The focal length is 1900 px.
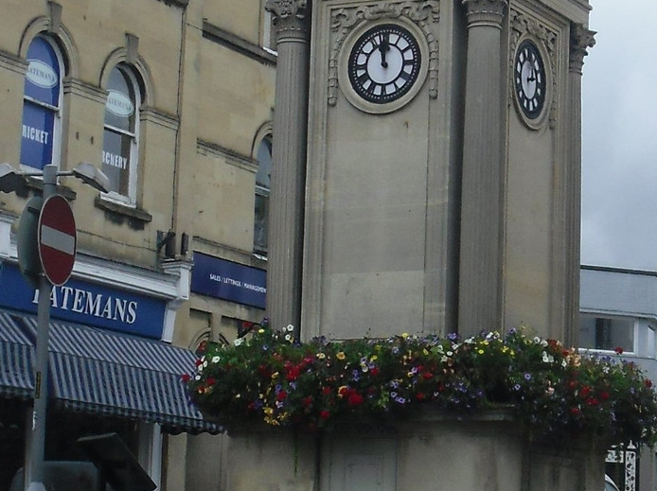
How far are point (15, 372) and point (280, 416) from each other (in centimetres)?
914

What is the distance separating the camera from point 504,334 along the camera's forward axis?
1917 centimetres

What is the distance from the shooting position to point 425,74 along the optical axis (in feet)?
65.8

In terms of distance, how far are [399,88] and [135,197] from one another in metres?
12.3

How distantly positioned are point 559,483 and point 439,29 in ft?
16.1

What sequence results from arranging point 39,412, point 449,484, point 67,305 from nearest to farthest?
point 39,412
point 449,484
point 67,305

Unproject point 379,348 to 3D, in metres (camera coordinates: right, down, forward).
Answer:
(0.50, 1.01, 18.70)

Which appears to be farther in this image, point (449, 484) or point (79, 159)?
point (79, 159)

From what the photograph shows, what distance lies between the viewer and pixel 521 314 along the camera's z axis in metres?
20.3

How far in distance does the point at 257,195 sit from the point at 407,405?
17.1 m

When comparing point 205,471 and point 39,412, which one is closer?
point 39,412

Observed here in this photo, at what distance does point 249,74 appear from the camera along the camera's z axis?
3484cm

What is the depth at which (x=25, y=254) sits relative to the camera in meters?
15.6

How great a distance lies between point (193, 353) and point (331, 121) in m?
12.6

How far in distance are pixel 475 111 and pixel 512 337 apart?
2.45 m

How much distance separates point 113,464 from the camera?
40.7ft

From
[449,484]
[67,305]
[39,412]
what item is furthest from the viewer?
[67,305]

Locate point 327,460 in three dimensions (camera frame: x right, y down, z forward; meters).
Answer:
(-0.01, 2.19, 19.44)

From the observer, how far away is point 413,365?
1844 centimetres

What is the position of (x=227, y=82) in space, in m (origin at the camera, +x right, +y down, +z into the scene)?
(-1.82, -2.93, 34.20)

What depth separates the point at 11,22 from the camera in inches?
1138

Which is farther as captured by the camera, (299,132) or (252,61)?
(252,61)

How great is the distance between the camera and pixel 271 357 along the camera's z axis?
1932 centimetres
